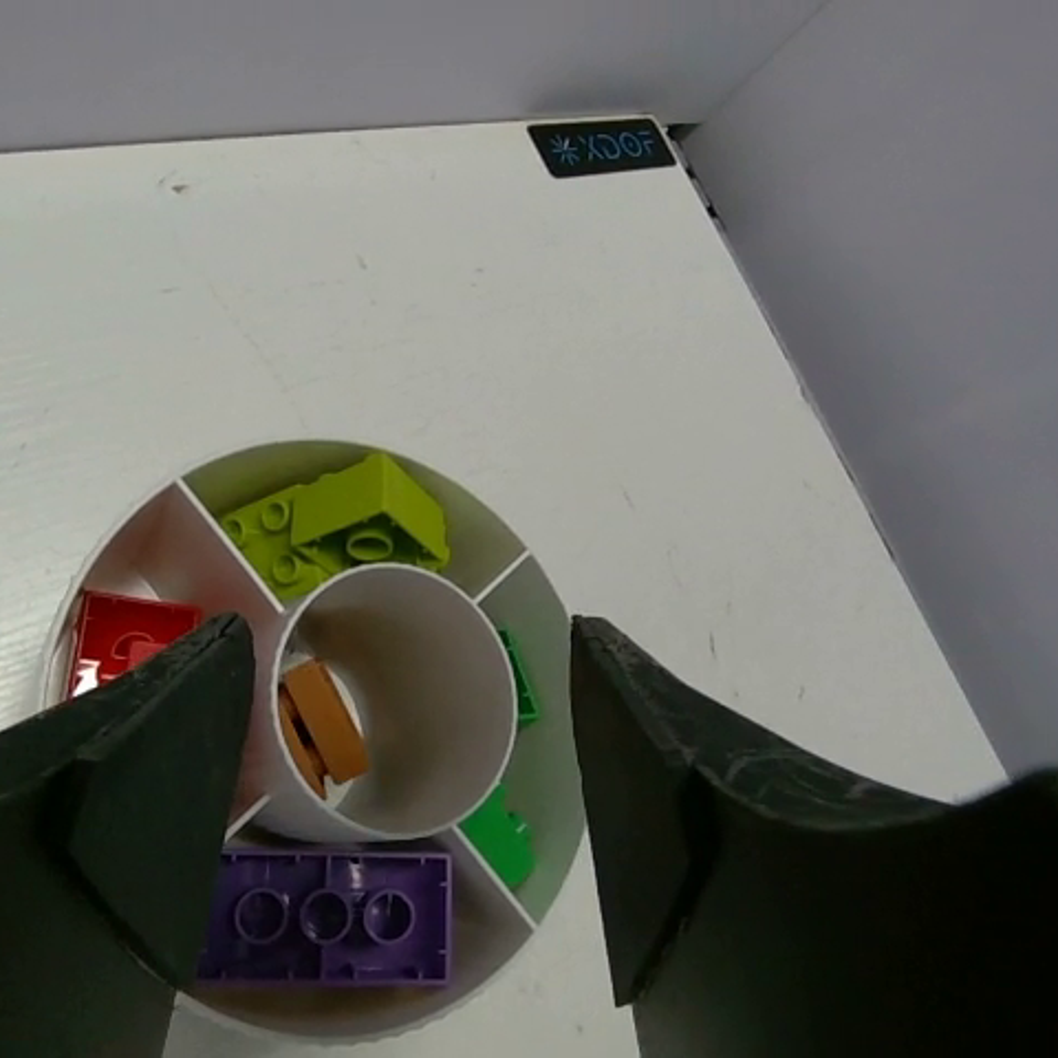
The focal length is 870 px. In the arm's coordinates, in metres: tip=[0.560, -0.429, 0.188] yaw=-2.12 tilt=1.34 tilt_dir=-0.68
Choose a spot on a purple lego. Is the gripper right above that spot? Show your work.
Purple lego: at (336, 920)
Where the gripper would land: (179, 768)
Gap right in the picture ≈ 0.028 m
Gap up in the picture ≈ -0.045 m
Picture right, in the arm's axes = (cos(yaw), sin(yaw)) = (cos(-2.12), sin(-2.12)) = (-0.522, -0.853)
Picture up, in the arm's axes = (-sin(yaw), cos(yaw)) = (0.853, -0.522)
Move = gap right × picture right + gap up × picture up = 0.028 × (-0.522, -0.853) + (-0.045) × (0.853, -0.522) = (-0.053, 0.000) m
Goal = tip + move = (0.560, -0.429) + (-0.053, 0.000) = (0.507, -0.429) m
Length of the move = √((-0.053)² + 0.000²) = 0.053 m
Lined up (within 0.02 m)? 0.053 ≥ 0.02, so no
